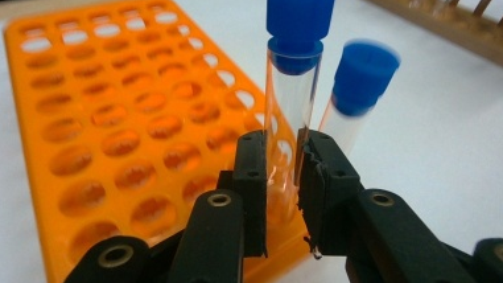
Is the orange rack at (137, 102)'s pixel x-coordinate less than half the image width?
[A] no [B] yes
[B] yes
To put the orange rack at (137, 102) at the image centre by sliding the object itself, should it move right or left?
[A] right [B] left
[A] right
